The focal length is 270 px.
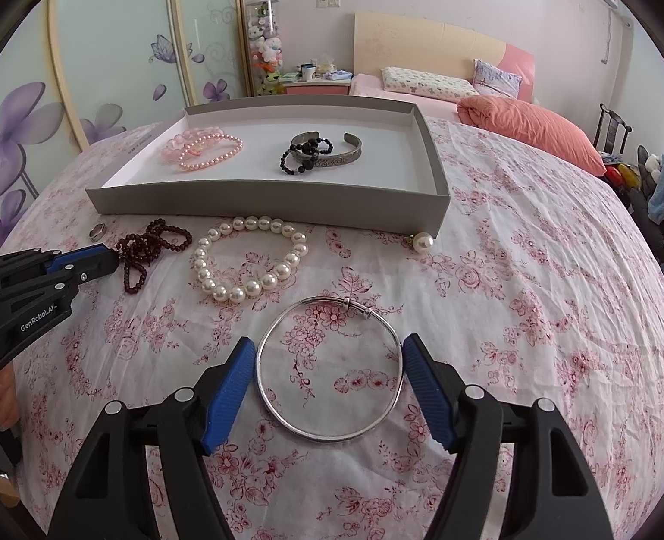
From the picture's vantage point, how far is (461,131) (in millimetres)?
299

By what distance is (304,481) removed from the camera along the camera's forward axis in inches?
3.29

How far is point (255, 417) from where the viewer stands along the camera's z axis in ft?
0.330

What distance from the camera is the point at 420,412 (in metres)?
0.101

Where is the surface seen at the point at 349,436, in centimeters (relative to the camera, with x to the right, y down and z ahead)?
(0.7, 7.0, 9.6)

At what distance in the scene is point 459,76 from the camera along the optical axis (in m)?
1.455

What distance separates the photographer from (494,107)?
2.551 ft

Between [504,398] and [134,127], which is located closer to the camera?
[504,398]

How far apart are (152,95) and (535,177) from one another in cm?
151.3

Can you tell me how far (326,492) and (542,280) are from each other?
0.184 meters

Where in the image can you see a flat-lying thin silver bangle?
(330, 437)

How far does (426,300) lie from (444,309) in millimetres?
12

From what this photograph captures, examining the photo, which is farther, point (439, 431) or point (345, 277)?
point (345, 277)

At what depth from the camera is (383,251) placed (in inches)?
6.30

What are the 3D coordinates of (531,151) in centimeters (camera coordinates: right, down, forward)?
(30.6, -18.2, 29.1)

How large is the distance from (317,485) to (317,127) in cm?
31.7

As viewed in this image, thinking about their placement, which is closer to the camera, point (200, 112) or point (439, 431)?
point (439, 431)

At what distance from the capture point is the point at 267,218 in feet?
0.552
